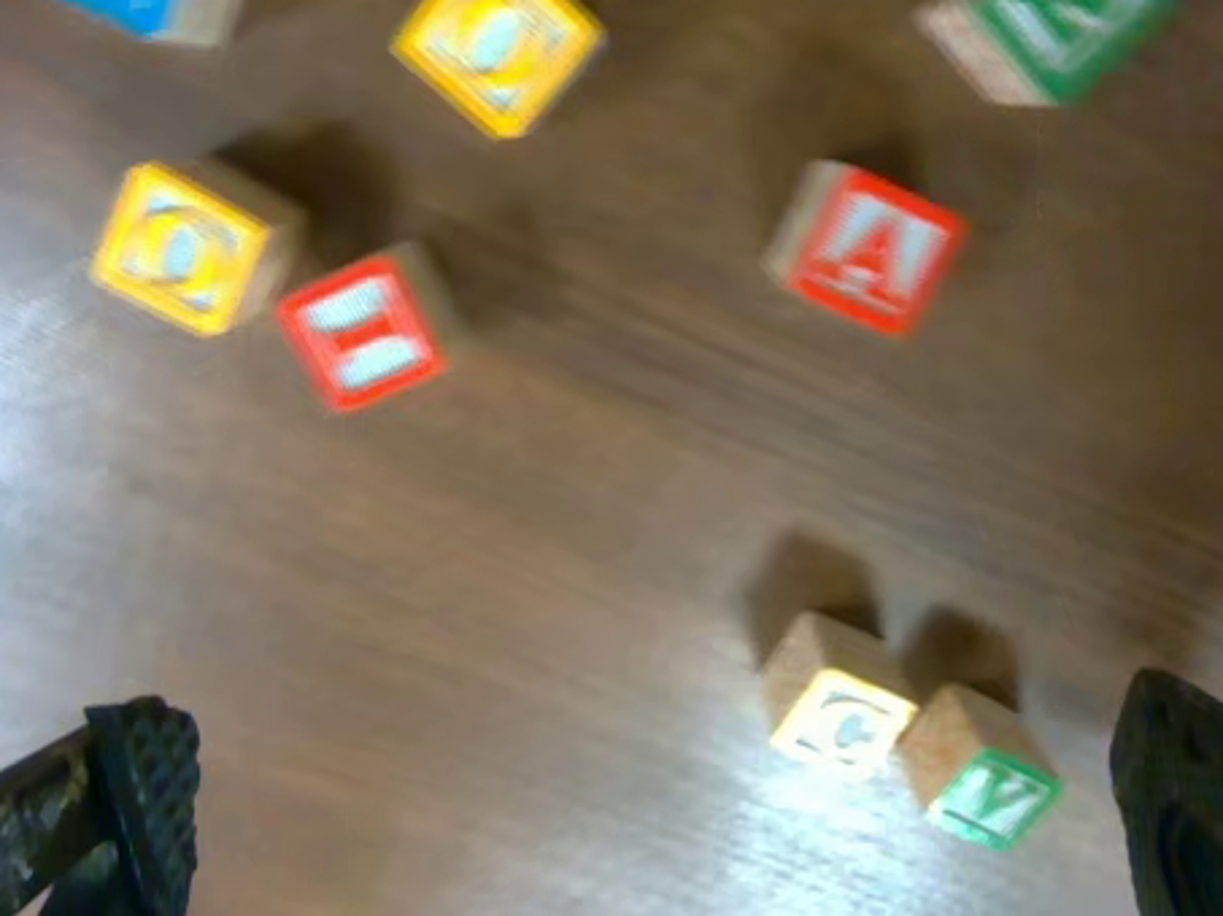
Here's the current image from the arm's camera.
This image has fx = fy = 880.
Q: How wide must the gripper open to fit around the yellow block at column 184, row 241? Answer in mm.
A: 33 millimeters.
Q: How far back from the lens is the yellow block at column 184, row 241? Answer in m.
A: 0.198 meters.
